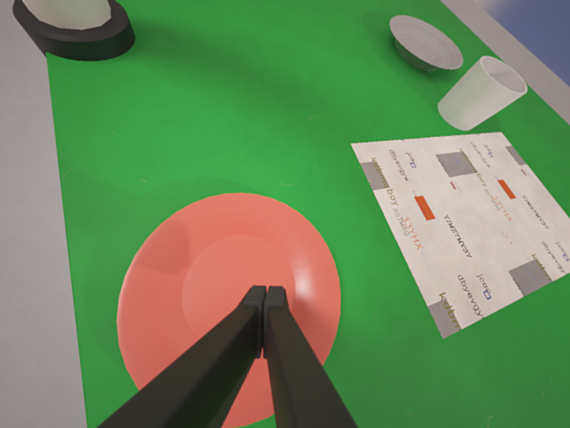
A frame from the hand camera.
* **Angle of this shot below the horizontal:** 64 deg
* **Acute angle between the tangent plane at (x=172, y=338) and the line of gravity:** 62 deg
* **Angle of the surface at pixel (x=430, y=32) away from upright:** 57 deg
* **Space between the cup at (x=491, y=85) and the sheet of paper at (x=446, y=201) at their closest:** 8 mm
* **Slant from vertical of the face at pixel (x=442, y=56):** 61 deg
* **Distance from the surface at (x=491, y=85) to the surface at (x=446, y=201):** 161 mm
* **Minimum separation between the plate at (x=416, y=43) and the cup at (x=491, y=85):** 42 mm
